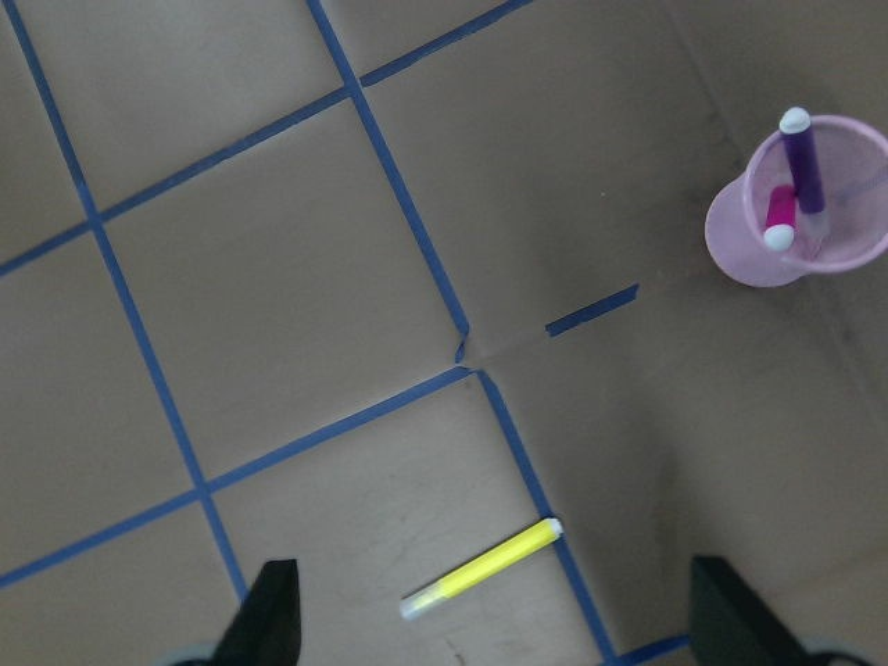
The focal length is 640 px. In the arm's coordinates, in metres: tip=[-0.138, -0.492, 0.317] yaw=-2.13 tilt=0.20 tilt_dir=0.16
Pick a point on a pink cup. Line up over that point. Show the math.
Pink cup: pixel (852, 151)
Going straight down, the gripper lands at: (522, 433)
Error right in the image ≈ 0.199 m
Error up in the image ≈ 0.176 m
Image right, in the arm's axes = (cos(yaw), sin(yaw)) = (cos(-2.13), sin(-2.13)) = (-0.531, -0.848)
Image up, in the arm's axes = (-sin(yaw), cos(yaw)) = (0.848, -0.531)
Move = error right · image right + error up · image up = 0.199 · (-0.531, -0.848) + 0.176 · (0.848, -0.531) = (0.044, -0.262) m
New position = tip + move = (-0.138, -0.492) + (0.044, -0.262) = (-0.094, -0.754) m
Length of the move = √(0.044² + (-0.262)²) = 0.266 m
Lined up before the move (within 0.02 m)? 0.266 ≥ 0.02, so no
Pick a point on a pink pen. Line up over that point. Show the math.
Pink pen: pixel (781, 207)
Going straight down, the gripper lands at: (522, 433)
Error right in the image ≈ 0.156 m
Error up in the image ≈ 0.143 m
Image right, in the arm's axes = (cos(yaw), sin(yaw)) = (cos(-2.13), sin(-2.13)) = (-0.531, -0.848)
Image up, in the arm's axes = (-sin(yaw), cos(yaw)) = (0.848, -0.531)
Move = error right · image right + error up · image up = 0.156 · (-0.531, -0.848) + 0.143 · (0.848, -0.531) = (0.038, -0.208) m
New position = tip + move = (-0.138, -0.492) + (0.038, -0.208) = (-0.100, -0.700) m
Length of the move = √(0.038² + (-0.208)²) = 0.211 m
Lined up before the move (within 0.02 m)? 0.211 ≥ 0.02, so no
